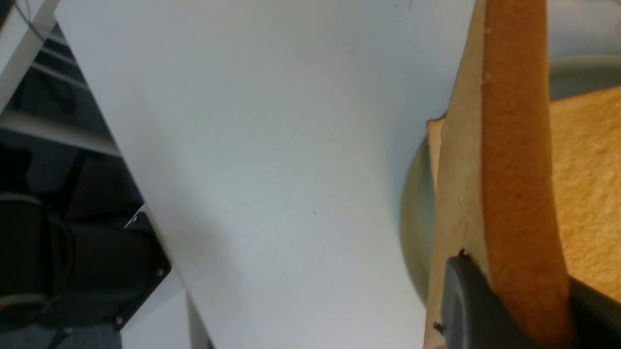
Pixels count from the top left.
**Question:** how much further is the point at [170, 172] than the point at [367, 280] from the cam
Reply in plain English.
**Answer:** Subtracting the depth of the point at [367, 280] from that of the point at [170, 172] gives 6.1 inches.

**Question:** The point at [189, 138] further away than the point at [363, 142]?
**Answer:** yes

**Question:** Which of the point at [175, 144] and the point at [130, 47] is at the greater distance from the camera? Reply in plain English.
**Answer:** Comparing how far the point at [175, 144] and the point at [130, 47] are from the camera, the farther is the point at [130, 47].

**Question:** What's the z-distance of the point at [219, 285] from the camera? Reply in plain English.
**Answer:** In camera coordinates, the point at [219, 285] has a depth of 16.3 inches.

